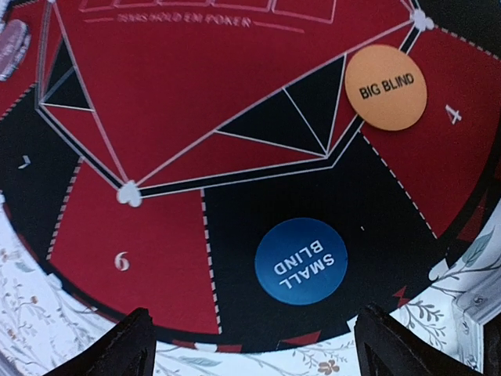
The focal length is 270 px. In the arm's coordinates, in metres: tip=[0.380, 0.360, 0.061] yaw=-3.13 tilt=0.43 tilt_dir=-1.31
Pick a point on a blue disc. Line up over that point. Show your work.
Blue disc: pixel (301, 256)
Going straight down, the gripper lands at: (263, 283)
Gap right in the image ≈ 0.020 m
Gap up in the image ≈ 0.015 m
Image right, in the arm's axes = (cos(yaw), sin(yaw)) = (cos(-3.13), sin(-3.13)) = (-1.000, -0.012)
Image up, in the arm's axes = (-sin(yaw), cos(yaw)) = (0.012, -1.000)
Move = gap right × image right + gap up × image up = 0.020 × (-1.000, -0.012) + 0.015 × (0.012, -1.000) = (-0.020, -0.015) m
Goal = tip + move = (0.380, 0.360) + (-0.020, -0.015) = (0.360, 0.345) m
Length of the move = √((-0.020)² + (-0.015)²) = 0.025 m
Lined up to begin with (within 0.02 m)? 0.025 ≥ 0.02, so no
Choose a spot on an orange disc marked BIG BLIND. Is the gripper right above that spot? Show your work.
Orange disc marked BIG BLIND: pixel (385, 84)
Going straight down, the gripper lands at: (263, 283)
Gap right in the image ≈ 0.069 m
Gap up in the image ≈ 0.104 m
Image right, in the arm's axes = (cos(yaw), sin(yaw)) = (cos(-3.13), sin(-3.13)) = (-1.000, -0.012)
Image up, in the arm's axes = (-sin(yaw), cos(yaw)) = (0.012, -1.000)
Move = gap right × image right + gap up × image up = 0.069 × (-1.000, -0.012) + 0.104 × (0.012, -1.000) = (-0.068, -0.105) m
Goal = tip + move = (0.380, 0.360) + (-0.068, -0.105) = (0.312, 0.255) m
Length of the move = √((-0.068)² + (-0.105)²) = 0.125 m
Lined up (within 0.02 m)? 0.125 ≥ 0.02, so no
